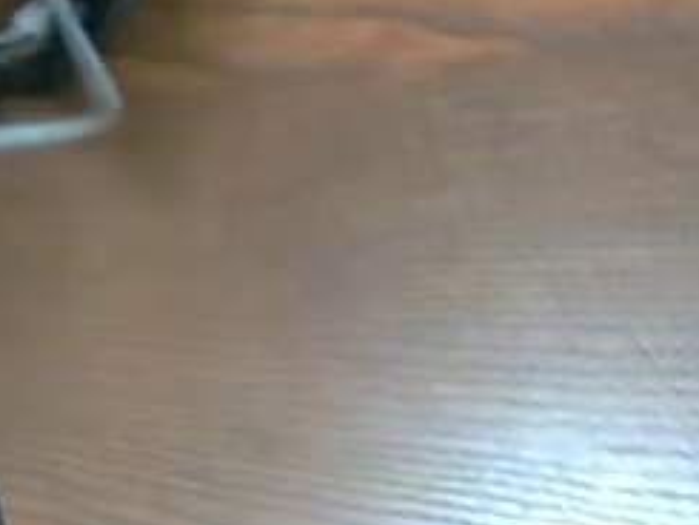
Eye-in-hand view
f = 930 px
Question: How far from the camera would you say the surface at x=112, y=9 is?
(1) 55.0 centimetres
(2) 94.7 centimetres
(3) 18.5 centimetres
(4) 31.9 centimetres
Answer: 4

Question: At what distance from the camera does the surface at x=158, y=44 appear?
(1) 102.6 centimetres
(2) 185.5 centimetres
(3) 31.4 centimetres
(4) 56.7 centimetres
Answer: 3

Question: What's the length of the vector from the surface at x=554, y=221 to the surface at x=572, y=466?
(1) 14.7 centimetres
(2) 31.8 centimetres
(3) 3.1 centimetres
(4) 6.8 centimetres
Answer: 4

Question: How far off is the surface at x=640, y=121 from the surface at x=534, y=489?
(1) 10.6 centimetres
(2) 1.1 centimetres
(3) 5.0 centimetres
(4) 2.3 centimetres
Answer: 1

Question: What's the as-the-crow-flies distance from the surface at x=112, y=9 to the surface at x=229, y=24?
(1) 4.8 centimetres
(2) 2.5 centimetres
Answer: 1

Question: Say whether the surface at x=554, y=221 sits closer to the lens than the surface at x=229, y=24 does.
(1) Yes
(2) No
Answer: 1

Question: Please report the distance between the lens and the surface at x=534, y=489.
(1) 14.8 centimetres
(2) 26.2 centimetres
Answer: 2

